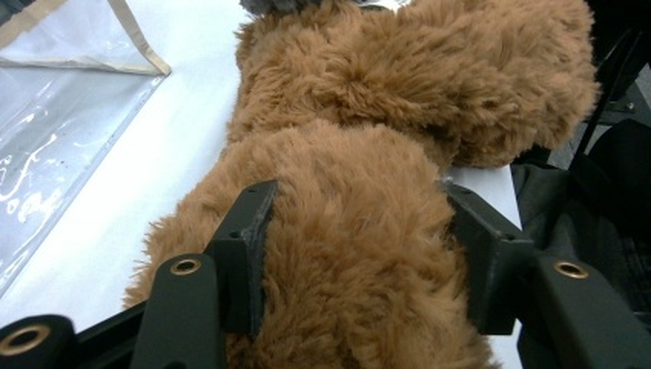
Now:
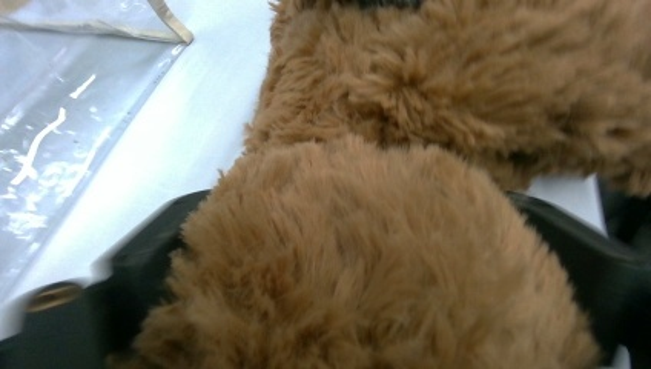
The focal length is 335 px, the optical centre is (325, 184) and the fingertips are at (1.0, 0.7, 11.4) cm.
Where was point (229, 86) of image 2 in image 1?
[205, 110]
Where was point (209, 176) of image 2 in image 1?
[191, 182]
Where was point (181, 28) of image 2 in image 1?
[161, 62]
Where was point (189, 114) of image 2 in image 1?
[173, 132]
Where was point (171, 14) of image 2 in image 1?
[151, 50]
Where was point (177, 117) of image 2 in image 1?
[157, 138]
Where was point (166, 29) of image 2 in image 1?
[147, 63]
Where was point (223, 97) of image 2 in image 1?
[199, 119]
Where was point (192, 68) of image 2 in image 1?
[171, 96]
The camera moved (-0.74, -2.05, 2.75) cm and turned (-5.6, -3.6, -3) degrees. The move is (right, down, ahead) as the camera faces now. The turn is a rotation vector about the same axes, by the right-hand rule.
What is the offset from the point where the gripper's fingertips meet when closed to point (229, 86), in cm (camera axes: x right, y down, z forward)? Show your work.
In image 1: (205, 110)
Lens distortion: small
With the camera's turn undone = (205, 110) rotated by (5.6, 3.6, 3) degrees = (230, 71)
Shift in y = 71 - 86 = -15 px
Pixels from centre = 71 - 184 = -113 px
Depth = (focal length × move down - pixels from centre × move ahead) / shift = (335 × (-2.05) - (-113) × 2.75) / (-15) = (-686.75 - (-310.75)) / (-15) = -376 / (-15) = 25.1 cm
Right of the camera = (x - centre x) × depth / focal length = (229 - 325) × 25.1 / 335 = -7.2 cm
Down from the camera = (y - centre y) × depth / focal length = (86 - 184) × 25.1 / 335 = -7.3 cm
From the fingertips = (right, down, depth) - fingertips = (-7.2, -7.3, 25.1) - (1.0, 0.7, 11.4) = (-8.2, -8.0, 13.7) cm
Between the fingers? no
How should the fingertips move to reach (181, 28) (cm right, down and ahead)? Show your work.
In image 1: (161, 62)
Lens distortion: small
With the camera's turn undone = (161, 62) rotated by (5.6, 3.6, 3) degrees = (188, 19)
Shift in y = 19 - 28 = -9 px, too small to triangulate
Depth ≈ 27.3 cm
Right of the camera ≈ -11.9 cm
Down from the camera ≈ -12.9 cm
From the fingertips = (right, down, depth) - fingertips = (-11.9, -12.9, 27.3) - (1.0, 0.7, 11.4) = (-12.9, -13.6, 15.9) cm
Between the fingers? no
